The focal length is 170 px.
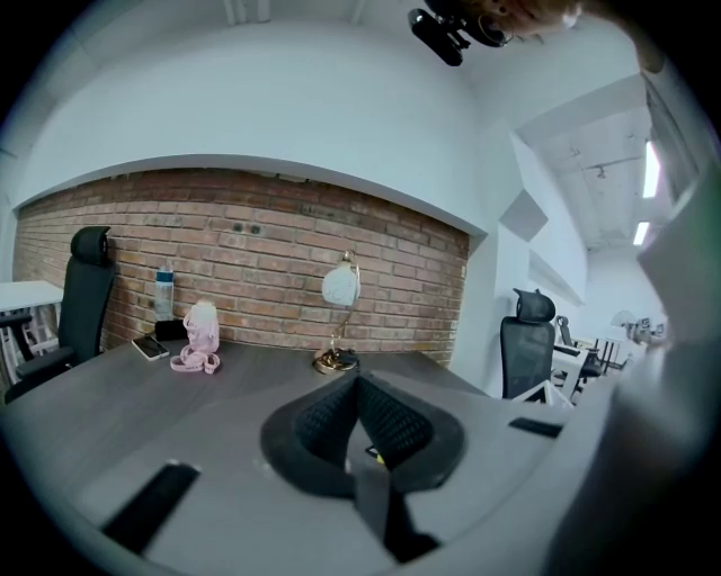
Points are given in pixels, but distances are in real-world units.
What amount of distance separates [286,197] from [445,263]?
81.2 cm

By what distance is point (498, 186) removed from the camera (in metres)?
0.672

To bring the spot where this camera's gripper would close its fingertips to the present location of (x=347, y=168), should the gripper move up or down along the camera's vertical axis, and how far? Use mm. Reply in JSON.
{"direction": "up", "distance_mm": 469}

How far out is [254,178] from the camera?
549 mm

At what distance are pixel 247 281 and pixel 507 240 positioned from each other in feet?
4.083

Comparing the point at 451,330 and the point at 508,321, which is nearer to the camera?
the point at 508,321

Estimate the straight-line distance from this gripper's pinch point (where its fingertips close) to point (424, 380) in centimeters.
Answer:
53.8

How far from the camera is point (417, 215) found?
77.1cm

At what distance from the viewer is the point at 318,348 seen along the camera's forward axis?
0.663 m

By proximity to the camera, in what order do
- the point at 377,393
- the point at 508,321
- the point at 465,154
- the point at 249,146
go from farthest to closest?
the point at 465,154
the point at 508,321
the point at 249,146
the point at 377,393

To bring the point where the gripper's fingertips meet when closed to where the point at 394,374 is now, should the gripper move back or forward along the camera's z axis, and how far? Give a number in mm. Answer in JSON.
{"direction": "forward", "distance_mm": 445}

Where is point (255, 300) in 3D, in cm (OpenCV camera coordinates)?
(-39.7, 5.1, 58.4)

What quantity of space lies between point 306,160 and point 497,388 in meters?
1.455

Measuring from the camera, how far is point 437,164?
0.634 m

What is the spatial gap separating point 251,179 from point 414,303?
89.3 centimetres

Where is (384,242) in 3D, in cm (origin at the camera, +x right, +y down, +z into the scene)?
(10.7, -19.9, 72.8)

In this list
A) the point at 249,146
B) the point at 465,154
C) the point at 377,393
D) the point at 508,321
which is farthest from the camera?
the point at 465,154

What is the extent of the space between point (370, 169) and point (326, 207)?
227 millimetres

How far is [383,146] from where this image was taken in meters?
0.553

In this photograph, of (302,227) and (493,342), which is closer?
(302,227)

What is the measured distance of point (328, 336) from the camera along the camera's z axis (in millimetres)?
674

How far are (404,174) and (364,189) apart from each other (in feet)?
0.565

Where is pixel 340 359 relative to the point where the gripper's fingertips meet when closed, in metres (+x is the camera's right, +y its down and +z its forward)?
(-0.074, 0.190, 0.435)

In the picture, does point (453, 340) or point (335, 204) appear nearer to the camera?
point (335, 204)

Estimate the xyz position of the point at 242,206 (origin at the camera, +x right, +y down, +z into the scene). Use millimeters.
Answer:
(-456, -316, 547)

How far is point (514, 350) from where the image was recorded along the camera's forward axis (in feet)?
1.907

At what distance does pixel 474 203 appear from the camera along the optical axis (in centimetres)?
71.4
